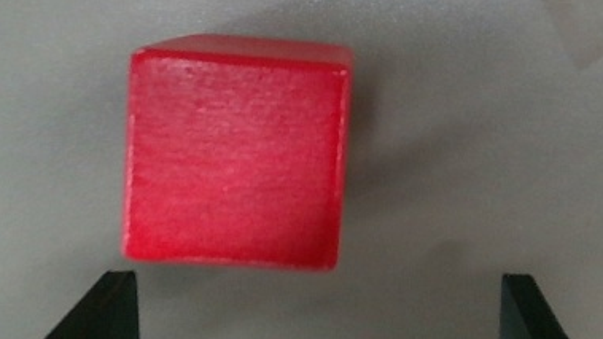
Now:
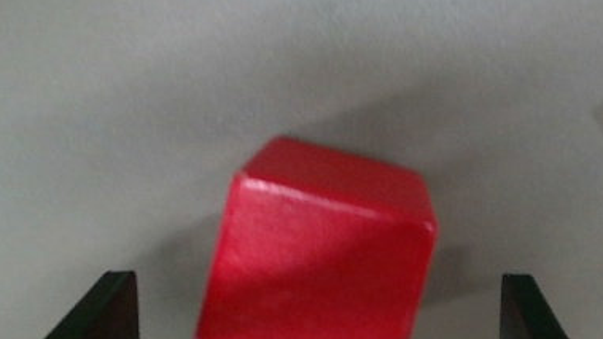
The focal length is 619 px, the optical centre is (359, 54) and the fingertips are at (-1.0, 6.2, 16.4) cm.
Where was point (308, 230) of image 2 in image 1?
[217, 97]
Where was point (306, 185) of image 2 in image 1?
[210, 56]
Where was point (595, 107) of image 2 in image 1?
out of view
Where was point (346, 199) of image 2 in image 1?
[253, 63]
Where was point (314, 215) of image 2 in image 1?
[219, 81]
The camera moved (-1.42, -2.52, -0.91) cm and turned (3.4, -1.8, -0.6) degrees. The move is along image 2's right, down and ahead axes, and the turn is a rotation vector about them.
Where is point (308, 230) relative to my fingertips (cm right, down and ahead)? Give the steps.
Match in image 1: (217, 97)
Lens distortion: small
Corrected for the turn = (217, 97) rotated by (-3.4, 1.8, 0.6) degrees = (236, 132)
Disparity in y = 132 - 230 = -98 px
Pixels from centre = 132 - 54 = 78 px
Depth = (focal length * move down - pixels from centre * move ahead) / disparity = (619 * (-2.52) - 78 * (-0.91)) / (-98) = (-1559.88 - (-70.98)) / (-98) = -1488.9 / (-98) = 15.2 cm
Right of the camera = (x - centre x) * depth / focal length = (308 - 359) * 15.2 / 619 = -1.3 cm
Down from the camera = (y - centre y) * depth / focal length = (230 - 54) * 15.2 / 619 = 4.3 cm
From the fingertips = (right, down, depth) - fingertips = (-1.3, 4.3, 15.2) - (-1.0, 6.2, 16.4) = (-0.3, -1.9, -1.2) cm
Would closing now pinch that exact spot? no
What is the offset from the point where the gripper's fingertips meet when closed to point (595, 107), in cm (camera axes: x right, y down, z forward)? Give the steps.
Match in image 1: out of view, so can't triangulate
Depth ≈ 18.8 cm
Right of the camera = (x - centre x) * depth / focal length = (595 - 359) * 18.8 / 619 = 7.2 cm
Down from the camera = (y - centre y) * depth / focal length = (107 - 54) * 18.8 / 619 = 1.6 cm
From the fingertips = (right, down, depth) - fingertips = (7.2, 1.6, 18.8) - (-1.0, 6.2, 16.4) = (8.2, -4.6, 2.4) cm
Would closing now pinch that exact spot? no
